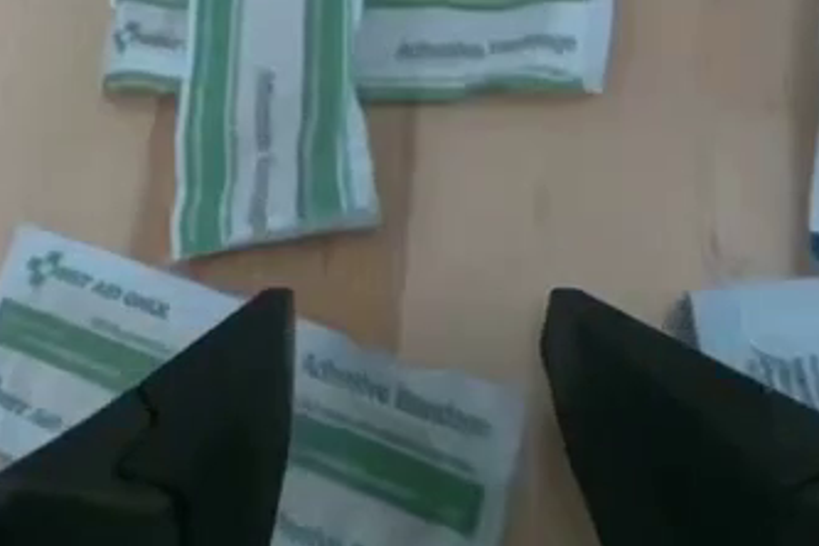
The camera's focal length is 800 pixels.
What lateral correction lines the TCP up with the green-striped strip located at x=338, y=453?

12 millimeters to the left

